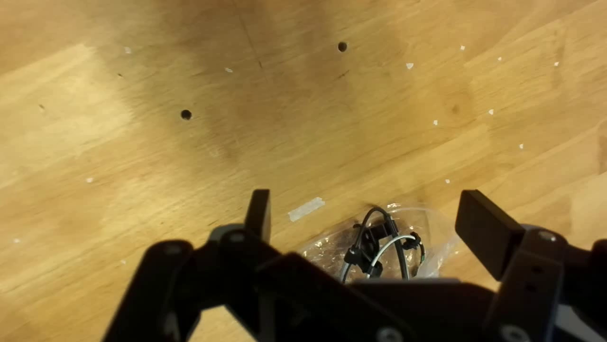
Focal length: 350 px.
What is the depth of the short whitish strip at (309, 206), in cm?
38.7
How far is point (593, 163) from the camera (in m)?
0.475
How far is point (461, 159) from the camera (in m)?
0.419
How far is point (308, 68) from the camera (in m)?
0.345
